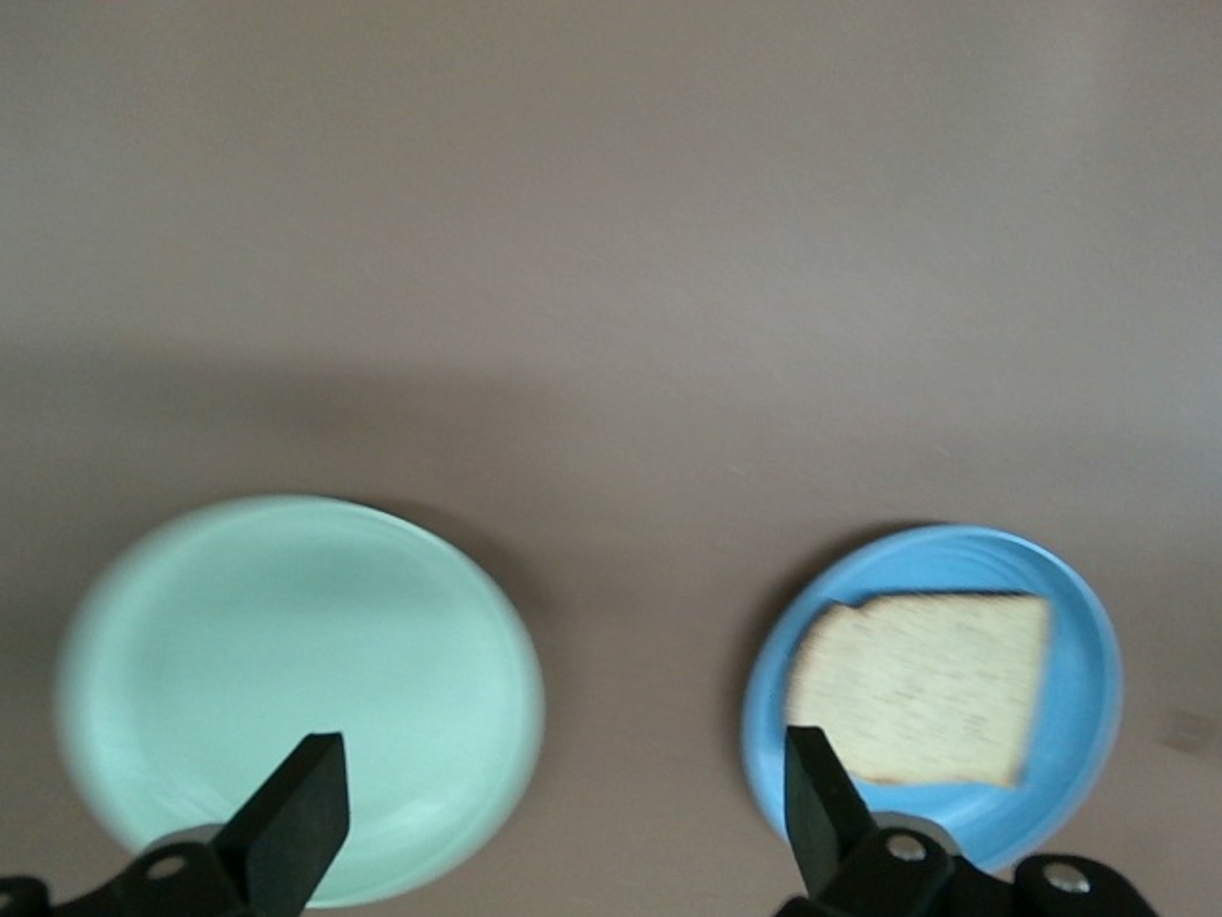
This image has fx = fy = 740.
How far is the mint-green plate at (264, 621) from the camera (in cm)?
34.6
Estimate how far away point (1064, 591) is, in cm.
37.9
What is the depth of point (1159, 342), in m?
0.383
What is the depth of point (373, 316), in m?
0.333
